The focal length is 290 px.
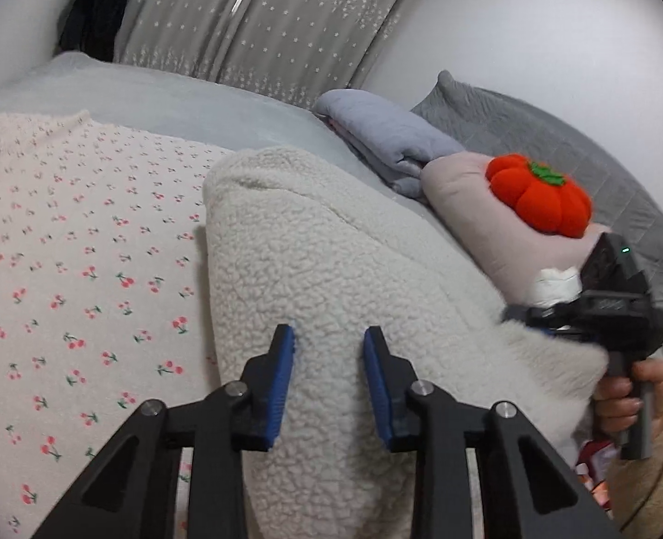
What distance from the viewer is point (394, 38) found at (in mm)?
1664

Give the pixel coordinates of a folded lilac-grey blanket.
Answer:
(387, 133)

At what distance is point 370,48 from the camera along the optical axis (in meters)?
1.722

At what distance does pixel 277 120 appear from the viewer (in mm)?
827

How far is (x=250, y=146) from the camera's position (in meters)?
0.577

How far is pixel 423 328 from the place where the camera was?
153 mm

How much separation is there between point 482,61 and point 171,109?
5.905ft

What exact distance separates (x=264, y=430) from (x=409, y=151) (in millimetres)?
920

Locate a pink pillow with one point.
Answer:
[489,217]

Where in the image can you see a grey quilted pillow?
[572,133]

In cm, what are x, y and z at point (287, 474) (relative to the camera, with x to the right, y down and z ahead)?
(-1.7, 7.7, 8.7)

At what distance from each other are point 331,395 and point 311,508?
0.159 ft

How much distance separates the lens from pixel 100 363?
140 mm

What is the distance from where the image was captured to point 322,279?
0.147 meters

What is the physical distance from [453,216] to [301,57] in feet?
5.798

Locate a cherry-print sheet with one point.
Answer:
(72, 259)

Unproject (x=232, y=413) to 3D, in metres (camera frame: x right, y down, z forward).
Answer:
(-0.028, 0.041, 0.070)

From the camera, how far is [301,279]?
0.475 feet

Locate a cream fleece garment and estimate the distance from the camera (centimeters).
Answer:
[331,268], 15.3 centimeters

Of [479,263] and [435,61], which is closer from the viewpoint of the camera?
[479,263]

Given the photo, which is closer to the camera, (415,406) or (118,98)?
(415,406)

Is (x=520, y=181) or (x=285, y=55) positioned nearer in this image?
(x=520, y=181)

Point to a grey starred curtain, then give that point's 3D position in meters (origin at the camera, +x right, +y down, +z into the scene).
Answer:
(266, 31), at (-0.454, -1.687, 1.463)
